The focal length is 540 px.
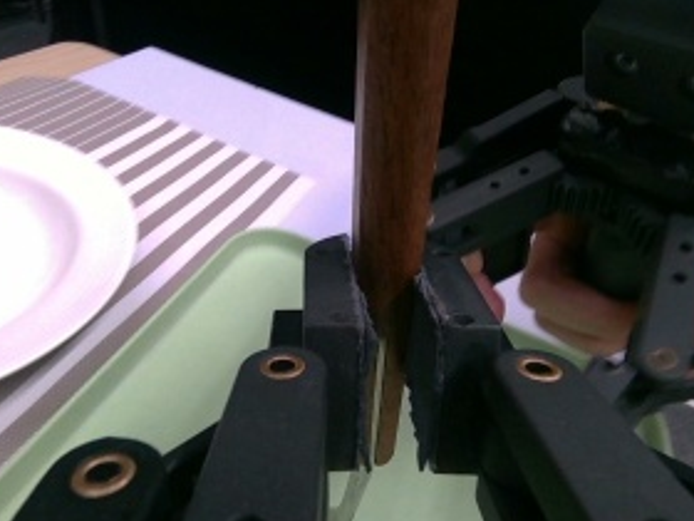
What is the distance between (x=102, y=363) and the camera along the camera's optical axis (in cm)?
25.6

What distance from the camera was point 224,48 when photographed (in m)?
1.180

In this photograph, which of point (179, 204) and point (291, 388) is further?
point (179, 204)

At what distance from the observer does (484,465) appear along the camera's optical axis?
0.077m

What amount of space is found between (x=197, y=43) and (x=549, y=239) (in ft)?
3.907

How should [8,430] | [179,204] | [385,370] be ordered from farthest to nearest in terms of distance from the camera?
[179,204] > [8,430] > [385,370]

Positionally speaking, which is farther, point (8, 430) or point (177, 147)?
point (177, 147)

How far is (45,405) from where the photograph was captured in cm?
23.3

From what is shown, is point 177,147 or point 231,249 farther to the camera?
point 177,147

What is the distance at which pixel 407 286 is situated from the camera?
89 millimetres

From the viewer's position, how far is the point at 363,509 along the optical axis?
0.231 m

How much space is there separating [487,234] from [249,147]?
311 mm

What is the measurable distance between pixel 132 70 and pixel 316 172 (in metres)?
0.219

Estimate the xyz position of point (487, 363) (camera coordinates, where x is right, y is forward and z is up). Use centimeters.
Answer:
(1.9, 7.3, -1.4)

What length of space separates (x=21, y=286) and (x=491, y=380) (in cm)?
27.0

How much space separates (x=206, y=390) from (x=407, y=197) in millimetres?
203

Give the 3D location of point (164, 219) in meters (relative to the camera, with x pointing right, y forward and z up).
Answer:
(-0.120, 0.347, 0.027)

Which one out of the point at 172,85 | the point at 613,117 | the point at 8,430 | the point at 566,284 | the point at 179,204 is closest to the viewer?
the point at 613,117

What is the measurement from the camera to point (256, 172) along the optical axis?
414 millimetres

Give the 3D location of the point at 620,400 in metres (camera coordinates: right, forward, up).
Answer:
(0.061, 0.123, -0.031)

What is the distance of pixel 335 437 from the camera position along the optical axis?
0.079 metres

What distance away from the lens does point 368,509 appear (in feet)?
0.759

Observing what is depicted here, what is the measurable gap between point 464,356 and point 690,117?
0.121m
